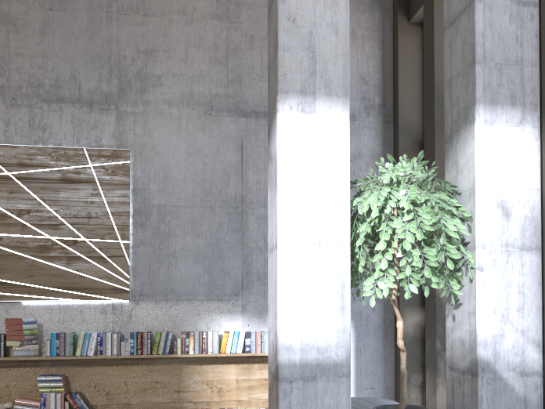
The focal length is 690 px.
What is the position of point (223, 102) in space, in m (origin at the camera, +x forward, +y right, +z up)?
(7.31, -0.50, 1.04)

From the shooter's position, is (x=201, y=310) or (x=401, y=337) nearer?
(x=401, y=337)

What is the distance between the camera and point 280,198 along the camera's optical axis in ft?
12.4

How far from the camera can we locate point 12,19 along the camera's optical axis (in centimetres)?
719

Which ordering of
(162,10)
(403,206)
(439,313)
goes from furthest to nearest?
(162,10) > (439,313) > (403,206)

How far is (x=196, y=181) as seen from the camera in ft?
23.5

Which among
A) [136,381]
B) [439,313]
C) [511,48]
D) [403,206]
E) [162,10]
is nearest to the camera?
[403,206]

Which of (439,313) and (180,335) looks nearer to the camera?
(439,313)

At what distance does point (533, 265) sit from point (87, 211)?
4559mm

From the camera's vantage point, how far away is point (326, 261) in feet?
12.3

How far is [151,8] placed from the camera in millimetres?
7365

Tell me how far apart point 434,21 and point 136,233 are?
3496 millimetres

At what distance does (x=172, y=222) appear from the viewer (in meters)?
7.08

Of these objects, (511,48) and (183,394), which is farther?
(183,394)

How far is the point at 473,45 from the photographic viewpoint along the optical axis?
4.04 metres

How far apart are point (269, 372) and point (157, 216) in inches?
132

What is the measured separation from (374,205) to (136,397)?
4.07 m

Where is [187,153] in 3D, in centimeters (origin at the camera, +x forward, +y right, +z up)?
(720, -86, 51)

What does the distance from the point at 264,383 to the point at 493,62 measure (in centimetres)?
418

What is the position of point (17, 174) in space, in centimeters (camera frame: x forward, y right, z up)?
(695, -247, 27)

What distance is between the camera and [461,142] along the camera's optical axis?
4.16 m

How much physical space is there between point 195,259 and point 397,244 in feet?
11.0

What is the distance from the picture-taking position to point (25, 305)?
6807 millimetres
